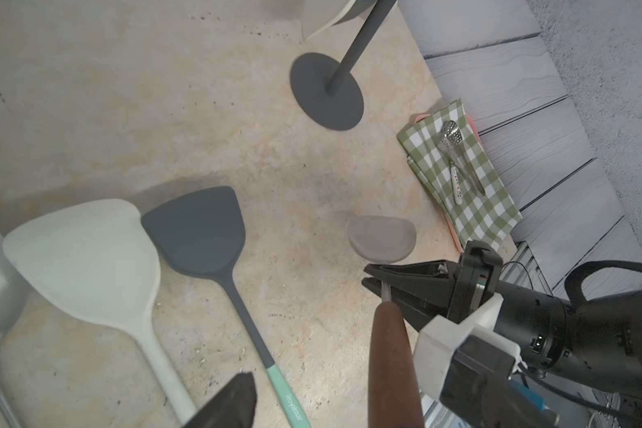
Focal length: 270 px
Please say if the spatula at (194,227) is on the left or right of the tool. left
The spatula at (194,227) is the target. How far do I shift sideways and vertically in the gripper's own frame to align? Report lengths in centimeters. 18 to the left, 5 down
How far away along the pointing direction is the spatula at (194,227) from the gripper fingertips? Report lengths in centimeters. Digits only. 20
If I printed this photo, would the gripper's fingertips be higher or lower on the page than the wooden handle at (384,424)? higher
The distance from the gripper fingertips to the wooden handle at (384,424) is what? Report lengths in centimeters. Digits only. 2
